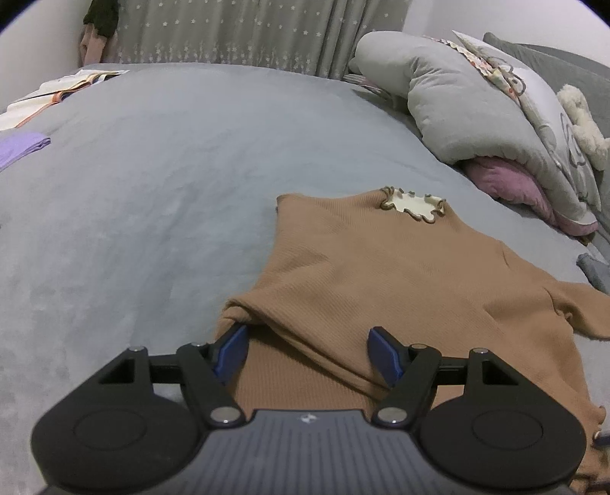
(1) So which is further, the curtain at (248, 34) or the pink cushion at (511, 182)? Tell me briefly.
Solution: the curtain
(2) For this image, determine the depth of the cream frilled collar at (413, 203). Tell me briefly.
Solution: Depth: 0.322m.
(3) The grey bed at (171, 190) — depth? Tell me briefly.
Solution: I'd estimate 0.250m.
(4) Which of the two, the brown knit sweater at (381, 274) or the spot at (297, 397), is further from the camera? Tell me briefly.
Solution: My answer is the brown knit sweater at (381, 274).
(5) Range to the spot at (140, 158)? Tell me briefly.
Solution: It's about 0.283m away.
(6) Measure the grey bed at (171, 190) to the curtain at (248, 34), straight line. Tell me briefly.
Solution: Looks like 2.107m.
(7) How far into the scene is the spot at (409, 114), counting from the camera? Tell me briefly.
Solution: Close to 0.897m.
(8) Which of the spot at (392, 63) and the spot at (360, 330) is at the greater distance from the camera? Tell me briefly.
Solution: The spot at (392, 63) sits farther back.
